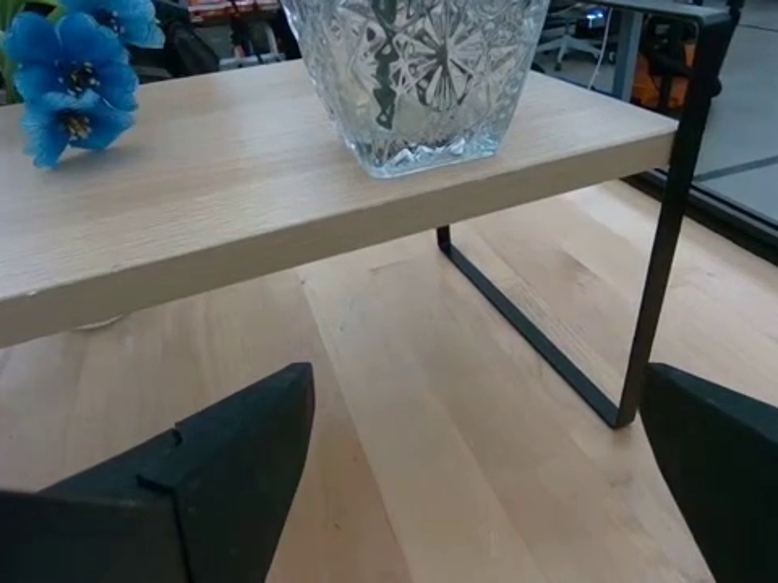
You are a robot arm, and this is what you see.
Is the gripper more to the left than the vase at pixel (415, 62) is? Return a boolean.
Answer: False
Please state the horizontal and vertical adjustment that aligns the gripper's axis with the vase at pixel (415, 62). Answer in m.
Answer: Left: 0.013 m, then up: 0.064 m.
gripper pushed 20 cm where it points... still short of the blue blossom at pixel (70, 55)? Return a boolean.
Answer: False
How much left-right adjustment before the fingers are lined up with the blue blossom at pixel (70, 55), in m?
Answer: Left: 0.124 m.
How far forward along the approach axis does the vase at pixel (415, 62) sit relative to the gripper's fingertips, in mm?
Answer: 47 mm.
